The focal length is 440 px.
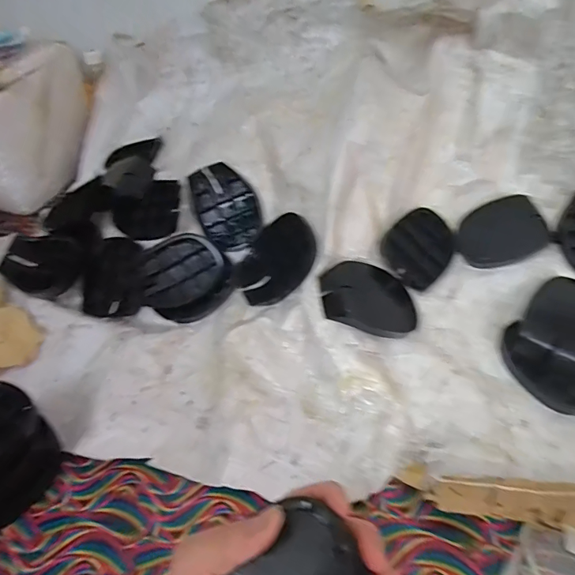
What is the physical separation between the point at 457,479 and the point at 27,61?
0.845m

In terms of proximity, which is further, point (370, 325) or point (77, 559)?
point (370, 325)

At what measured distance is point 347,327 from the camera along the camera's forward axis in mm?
504

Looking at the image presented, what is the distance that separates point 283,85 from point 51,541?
0.696 m

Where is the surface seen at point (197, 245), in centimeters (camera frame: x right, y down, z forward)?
(-12.1, -5.7, 60.2)

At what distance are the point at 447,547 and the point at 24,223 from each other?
79.9cm

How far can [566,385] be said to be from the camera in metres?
0.478

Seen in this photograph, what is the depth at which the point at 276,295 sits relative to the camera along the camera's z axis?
0.568 metres

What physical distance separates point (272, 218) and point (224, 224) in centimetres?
6.9

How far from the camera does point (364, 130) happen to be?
54.8cm

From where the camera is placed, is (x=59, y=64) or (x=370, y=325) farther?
(x=59, y=64)

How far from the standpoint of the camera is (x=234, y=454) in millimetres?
444

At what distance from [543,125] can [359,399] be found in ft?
1.420

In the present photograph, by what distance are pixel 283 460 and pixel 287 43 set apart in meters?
0.625

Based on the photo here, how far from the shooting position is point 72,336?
564 millimetres

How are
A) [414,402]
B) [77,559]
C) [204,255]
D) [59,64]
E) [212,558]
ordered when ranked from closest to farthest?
[212,558], [77,559], [414,402], [204,255], [59,64]

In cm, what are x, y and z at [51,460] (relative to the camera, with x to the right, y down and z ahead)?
(-24.7, 18.1, 46.6)

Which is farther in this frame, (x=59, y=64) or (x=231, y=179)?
(x=59, y=64)

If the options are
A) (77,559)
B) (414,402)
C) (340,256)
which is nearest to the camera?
(77,559)

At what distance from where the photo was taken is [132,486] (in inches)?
17.81

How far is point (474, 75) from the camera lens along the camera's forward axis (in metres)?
0.590

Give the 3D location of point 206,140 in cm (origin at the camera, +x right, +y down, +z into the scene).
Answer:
(-12.6, -22.8, 69.1)

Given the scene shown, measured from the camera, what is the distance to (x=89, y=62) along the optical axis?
838 mm
